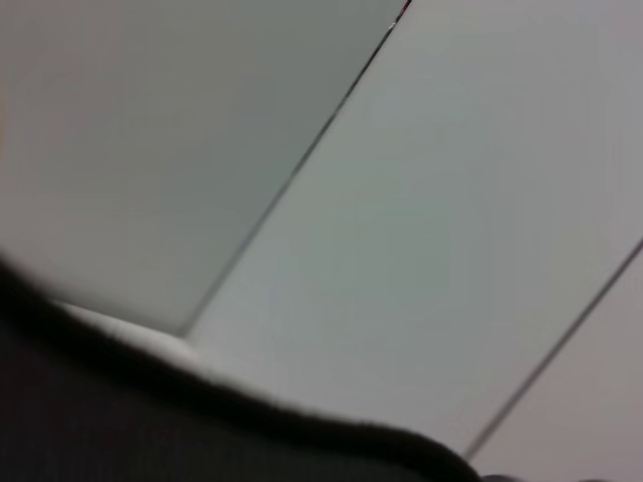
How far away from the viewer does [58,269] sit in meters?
0.64

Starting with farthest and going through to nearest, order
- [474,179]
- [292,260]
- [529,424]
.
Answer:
[292,260] → [474,179] → [529,424]

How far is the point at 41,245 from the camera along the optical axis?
620mm

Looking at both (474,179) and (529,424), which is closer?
(529,424)

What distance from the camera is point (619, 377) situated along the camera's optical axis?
42.7 cm

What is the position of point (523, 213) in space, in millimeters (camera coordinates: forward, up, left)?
(516, 25, -165)

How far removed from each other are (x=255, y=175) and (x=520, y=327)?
35.2 cm

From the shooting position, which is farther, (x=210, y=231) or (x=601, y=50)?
(x=210, y=231)

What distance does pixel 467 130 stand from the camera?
577 millimetres

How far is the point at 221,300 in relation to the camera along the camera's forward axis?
28.49 inches

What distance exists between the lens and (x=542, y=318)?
47.8 cm

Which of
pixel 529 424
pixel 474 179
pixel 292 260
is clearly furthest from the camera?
pixel 292 260

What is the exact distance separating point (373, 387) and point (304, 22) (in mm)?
378

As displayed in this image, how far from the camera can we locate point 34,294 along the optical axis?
2.110 ft

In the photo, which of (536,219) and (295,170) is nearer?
(536,219)

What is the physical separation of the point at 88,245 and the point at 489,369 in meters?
0.42

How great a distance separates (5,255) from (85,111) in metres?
0.17

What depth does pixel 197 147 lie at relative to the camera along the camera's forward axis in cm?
64.9

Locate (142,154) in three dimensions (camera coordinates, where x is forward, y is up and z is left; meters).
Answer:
(0.623, 0.090, 0.189)

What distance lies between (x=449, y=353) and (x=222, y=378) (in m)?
0.28

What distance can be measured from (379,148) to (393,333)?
201mm

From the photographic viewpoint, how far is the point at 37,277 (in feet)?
2.08

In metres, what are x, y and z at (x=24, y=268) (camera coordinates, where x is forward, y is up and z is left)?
(0.623, -0.026, 0.308)
